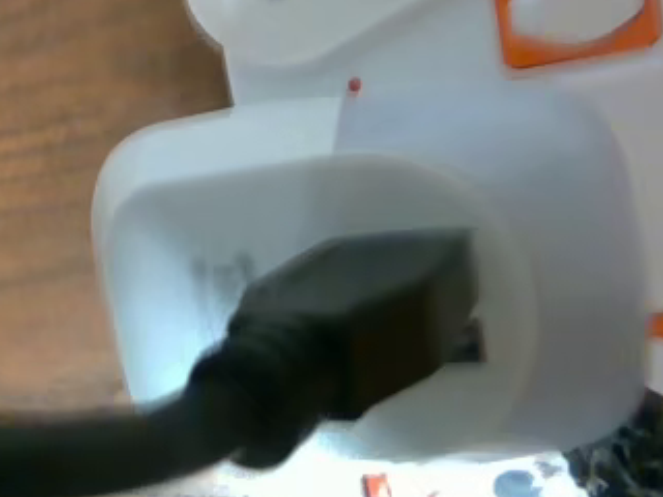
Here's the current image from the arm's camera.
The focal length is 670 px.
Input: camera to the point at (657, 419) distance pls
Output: The camera is 8.4 cm from the point at (657, 419).
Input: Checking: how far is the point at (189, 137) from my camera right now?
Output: Maybe 8.4 cm.
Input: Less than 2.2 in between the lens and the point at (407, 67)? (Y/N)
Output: N
